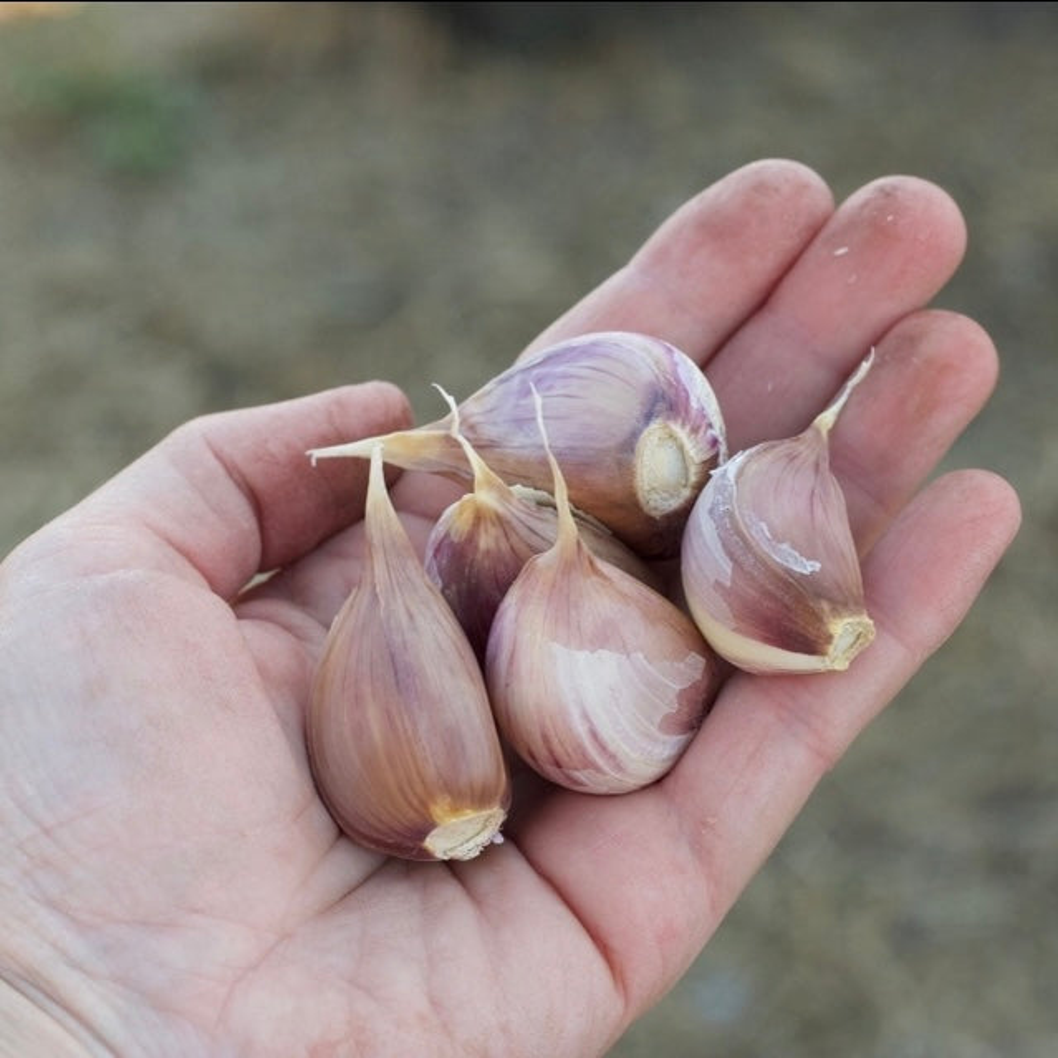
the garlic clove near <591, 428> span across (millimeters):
23
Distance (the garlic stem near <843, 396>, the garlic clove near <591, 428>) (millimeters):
34
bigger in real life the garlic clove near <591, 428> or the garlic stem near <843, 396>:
garlic clove
